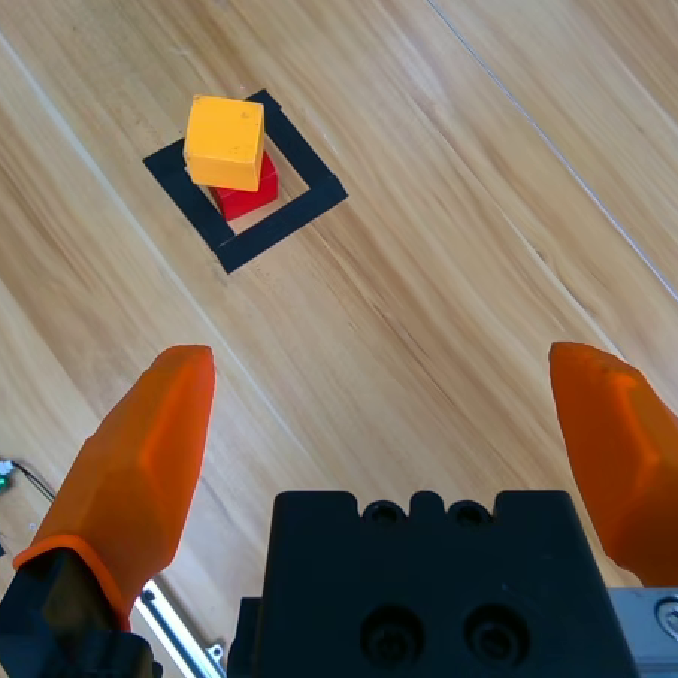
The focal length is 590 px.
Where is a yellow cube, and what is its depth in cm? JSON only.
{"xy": [226, 126], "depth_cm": 33.1}
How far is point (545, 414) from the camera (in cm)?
40.4
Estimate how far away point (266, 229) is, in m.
0.405
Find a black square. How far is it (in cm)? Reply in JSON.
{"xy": [235, 251], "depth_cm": 39.9}
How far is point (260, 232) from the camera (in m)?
0.404
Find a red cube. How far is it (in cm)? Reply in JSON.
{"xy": [235, 203], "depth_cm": 38.6}
